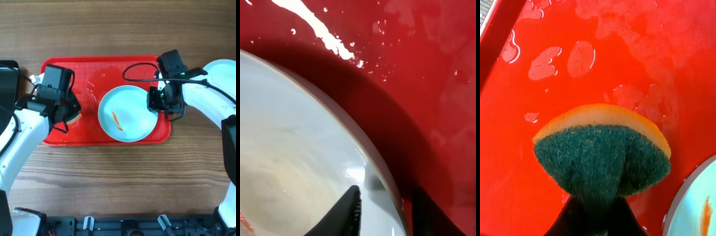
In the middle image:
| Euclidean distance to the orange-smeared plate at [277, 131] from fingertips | 5.9 centimetres |
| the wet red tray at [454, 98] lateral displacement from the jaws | right by 2.5 centimetres |
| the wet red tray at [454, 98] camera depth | 7.8 centimetres |
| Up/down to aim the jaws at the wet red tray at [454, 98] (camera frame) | up |
